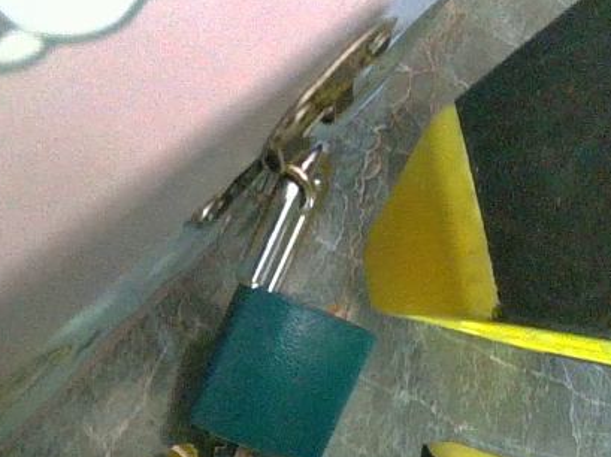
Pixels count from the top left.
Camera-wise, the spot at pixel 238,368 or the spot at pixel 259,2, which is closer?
That would be the spot at pixel 259,2.
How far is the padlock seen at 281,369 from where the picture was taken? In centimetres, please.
9.5 centimetres, roughly.
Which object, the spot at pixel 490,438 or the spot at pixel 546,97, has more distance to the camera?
The spot at pixel 490,438 is further away.
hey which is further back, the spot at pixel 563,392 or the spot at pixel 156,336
The spot at pixel 563,392 is the farther one.
